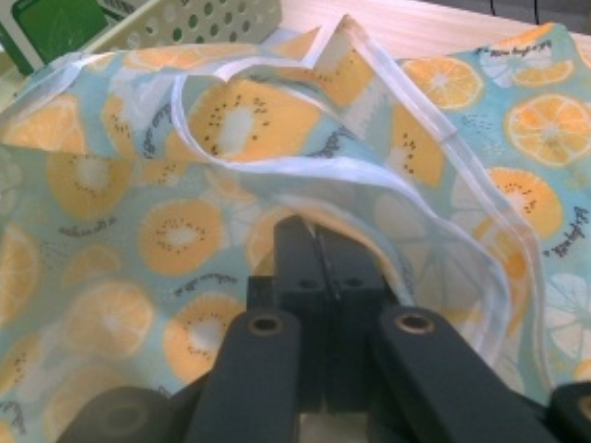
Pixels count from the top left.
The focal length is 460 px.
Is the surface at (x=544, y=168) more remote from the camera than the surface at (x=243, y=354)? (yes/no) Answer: yes
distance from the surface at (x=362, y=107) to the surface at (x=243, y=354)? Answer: 12.4 cm
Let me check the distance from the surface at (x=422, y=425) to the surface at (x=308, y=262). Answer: 4.0 cm
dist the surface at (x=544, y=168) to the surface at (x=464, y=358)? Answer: 21.5 cm
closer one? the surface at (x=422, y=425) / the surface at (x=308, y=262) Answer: the surface at (x=422, y=425)
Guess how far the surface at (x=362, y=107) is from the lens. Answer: 16.7 cm
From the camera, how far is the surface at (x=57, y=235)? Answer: 15.6 cm
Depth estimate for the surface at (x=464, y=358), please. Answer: 6.4 cm
